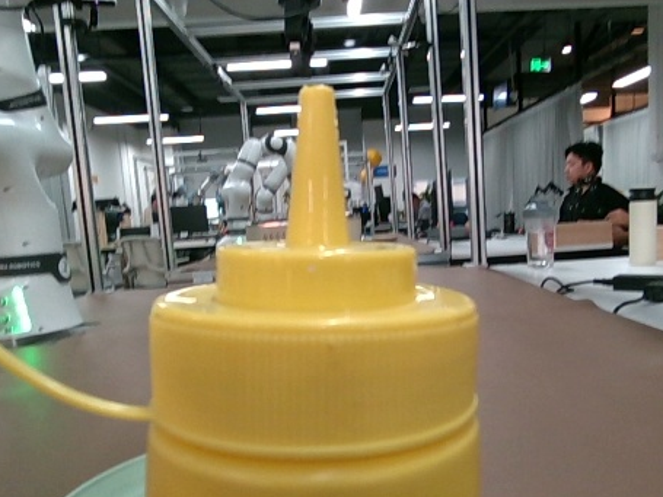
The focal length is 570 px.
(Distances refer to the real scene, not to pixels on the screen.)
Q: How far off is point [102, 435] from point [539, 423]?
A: Approximately 38.4 cm.
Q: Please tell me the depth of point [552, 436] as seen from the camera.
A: Estimated at 41.8 cm.
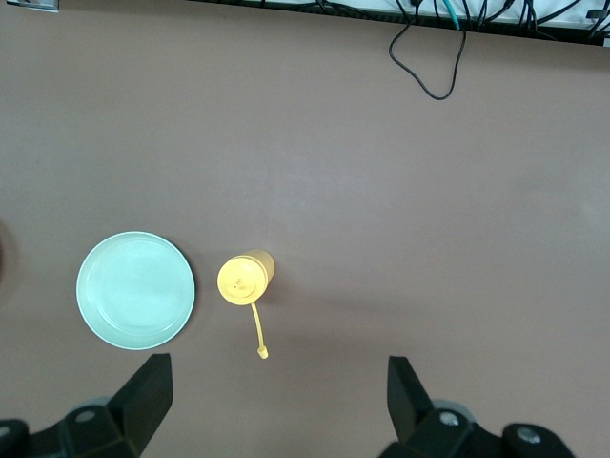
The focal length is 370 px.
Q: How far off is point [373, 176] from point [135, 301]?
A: Approximately 46.1 cm.
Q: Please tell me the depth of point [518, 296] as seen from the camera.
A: Estimated at 64.2 cm.
